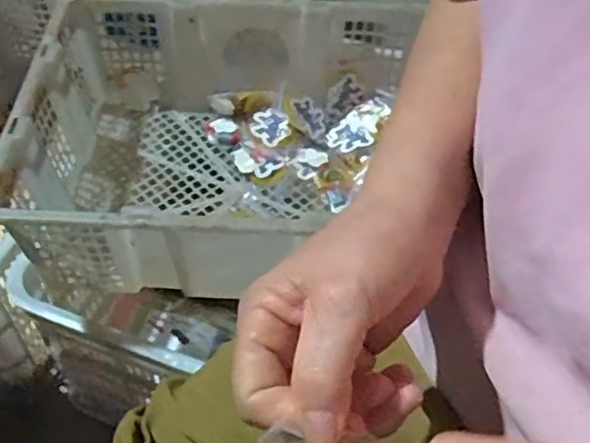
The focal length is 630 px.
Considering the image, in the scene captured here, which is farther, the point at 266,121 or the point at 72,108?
the point at 266,121

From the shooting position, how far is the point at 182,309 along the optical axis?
39.00 inches

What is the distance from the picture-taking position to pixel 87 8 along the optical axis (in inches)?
28.96

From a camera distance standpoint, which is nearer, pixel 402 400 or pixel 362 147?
pixel 402 400

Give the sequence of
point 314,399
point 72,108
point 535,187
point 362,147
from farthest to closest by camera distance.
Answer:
point 362,147 → point 72,108 → point 535,187 → point 314,399

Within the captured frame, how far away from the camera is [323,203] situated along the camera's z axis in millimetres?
815

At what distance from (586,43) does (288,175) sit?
606 mm

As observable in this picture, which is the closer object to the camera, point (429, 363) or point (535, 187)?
point (535, 187)

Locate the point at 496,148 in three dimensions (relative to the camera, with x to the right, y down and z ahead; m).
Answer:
(0.088, -0.032, 0.280)

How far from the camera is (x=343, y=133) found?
856 mm

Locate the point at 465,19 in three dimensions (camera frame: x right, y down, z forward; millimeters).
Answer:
(97, -115, 358)

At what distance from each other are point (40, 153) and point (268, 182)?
29.4 centimetres

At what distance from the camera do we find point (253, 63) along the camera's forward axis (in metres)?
0.82

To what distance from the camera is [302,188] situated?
82.1 centimetres

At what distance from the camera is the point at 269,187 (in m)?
0.82

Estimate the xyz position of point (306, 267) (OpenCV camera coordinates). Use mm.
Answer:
(5, 19, 268)

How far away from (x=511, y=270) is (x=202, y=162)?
1.944ft

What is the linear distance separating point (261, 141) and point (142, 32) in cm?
21.1

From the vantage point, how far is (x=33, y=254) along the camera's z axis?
0.65 meters

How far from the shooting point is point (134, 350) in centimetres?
67.9

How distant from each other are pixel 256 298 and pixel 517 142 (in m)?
0.13

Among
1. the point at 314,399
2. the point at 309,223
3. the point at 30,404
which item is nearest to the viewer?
the point at 314,399

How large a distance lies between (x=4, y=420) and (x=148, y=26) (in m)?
0.61
